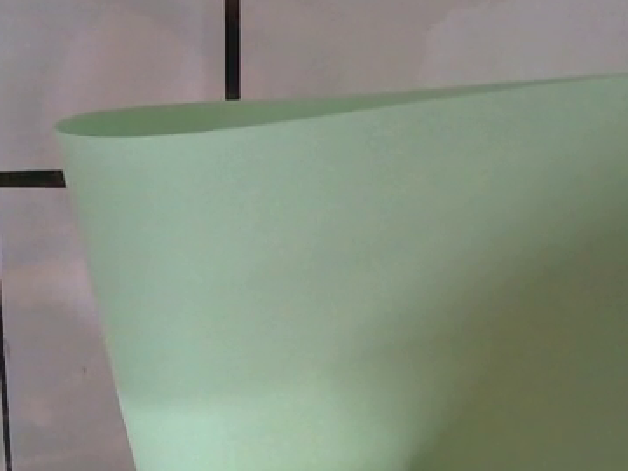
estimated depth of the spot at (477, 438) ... 3 inches
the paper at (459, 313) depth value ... 3 inches
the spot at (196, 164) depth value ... 4 inches
